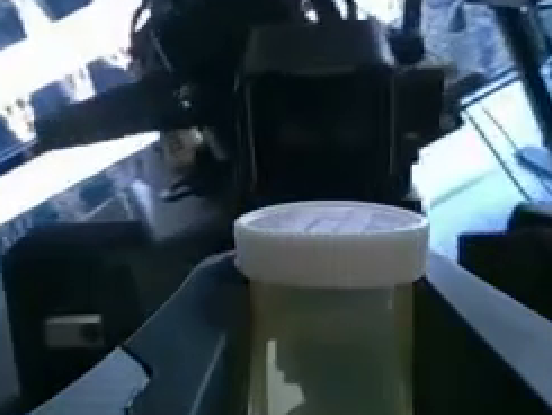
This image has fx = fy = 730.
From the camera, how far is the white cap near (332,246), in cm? Approximately 10 cm.
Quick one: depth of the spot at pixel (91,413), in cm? Estimated at 6 cm.
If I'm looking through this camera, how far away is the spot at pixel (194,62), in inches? 11 in, roughly.
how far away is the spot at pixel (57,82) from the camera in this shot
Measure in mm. It's roughly 3180 mm from the lens.
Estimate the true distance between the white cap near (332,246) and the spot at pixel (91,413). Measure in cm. roughly 5 cm
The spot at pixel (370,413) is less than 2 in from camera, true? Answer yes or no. No.
